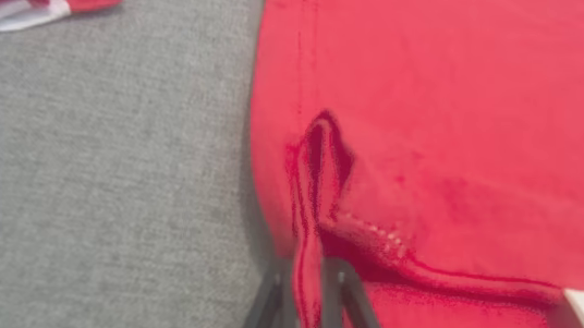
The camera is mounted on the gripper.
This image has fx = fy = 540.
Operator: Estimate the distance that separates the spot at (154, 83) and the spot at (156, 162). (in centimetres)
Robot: 2.7
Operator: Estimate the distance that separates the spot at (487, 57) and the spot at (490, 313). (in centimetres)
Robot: 10.2
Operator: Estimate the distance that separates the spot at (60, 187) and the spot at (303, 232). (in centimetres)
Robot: 5.4
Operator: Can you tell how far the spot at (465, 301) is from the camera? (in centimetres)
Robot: 11.6
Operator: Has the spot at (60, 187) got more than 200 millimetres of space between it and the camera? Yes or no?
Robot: no
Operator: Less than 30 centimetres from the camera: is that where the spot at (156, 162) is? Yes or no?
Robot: yes
